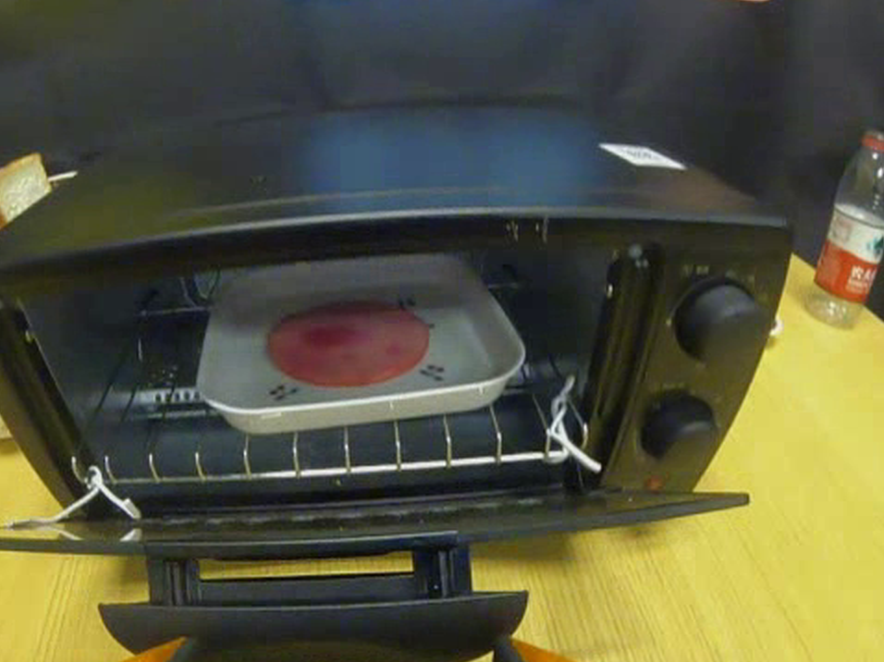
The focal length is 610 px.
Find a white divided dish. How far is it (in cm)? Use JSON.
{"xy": [466, 367], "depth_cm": 28.5}
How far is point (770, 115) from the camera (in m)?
0.584
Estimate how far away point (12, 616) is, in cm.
26.6
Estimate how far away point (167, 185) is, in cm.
22.9
